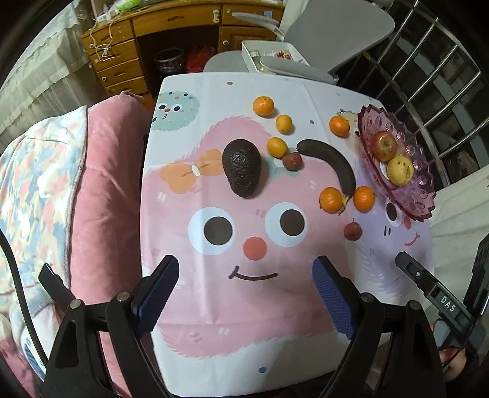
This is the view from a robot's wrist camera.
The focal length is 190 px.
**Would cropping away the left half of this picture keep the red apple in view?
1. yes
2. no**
1. yes

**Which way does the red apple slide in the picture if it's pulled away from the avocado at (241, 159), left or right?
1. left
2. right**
2. right

